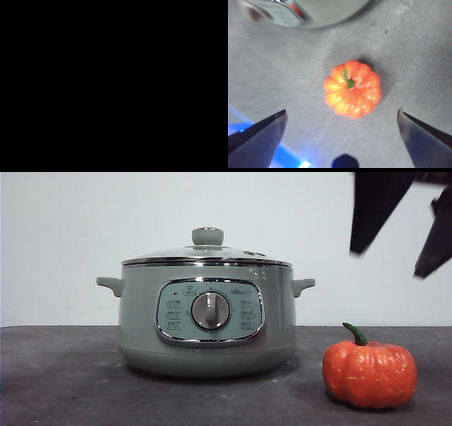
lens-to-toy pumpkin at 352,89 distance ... 22 cm.
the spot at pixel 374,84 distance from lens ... 21 cm.
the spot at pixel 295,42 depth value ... 28 cm.
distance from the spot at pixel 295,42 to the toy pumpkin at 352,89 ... 14 cm.
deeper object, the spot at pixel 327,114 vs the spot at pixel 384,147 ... The spot at pixel 327,114.
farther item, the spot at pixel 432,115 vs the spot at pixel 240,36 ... The spot at pixel 240,36.
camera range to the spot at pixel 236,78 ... 30 cm.
